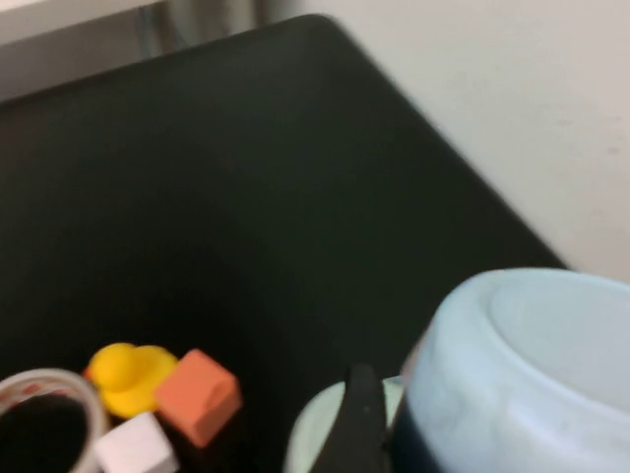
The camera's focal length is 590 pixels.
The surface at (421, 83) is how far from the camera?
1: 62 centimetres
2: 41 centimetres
1: 62 centimetres

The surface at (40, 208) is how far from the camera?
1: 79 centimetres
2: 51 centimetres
2: 51 centimetres

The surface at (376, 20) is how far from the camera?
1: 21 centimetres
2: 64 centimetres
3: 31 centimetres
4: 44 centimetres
2: 64 centimetres

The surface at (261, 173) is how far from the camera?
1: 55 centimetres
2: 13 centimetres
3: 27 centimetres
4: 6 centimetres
1: 55 centimetres

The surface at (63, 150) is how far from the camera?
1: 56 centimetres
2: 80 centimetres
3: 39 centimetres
1: 56 centimetres

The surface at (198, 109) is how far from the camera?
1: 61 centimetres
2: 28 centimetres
1: 61 centimetres

